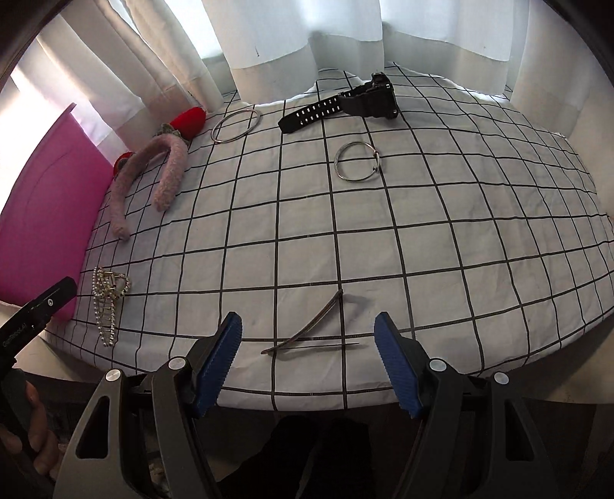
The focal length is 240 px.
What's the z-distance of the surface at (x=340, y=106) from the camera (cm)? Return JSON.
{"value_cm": 23.1}

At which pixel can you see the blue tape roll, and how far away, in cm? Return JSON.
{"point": null, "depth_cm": null}

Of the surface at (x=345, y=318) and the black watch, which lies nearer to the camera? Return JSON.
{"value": "surface at (x=345, y=318)"}

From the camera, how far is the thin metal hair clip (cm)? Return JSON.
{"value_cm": 16.1}

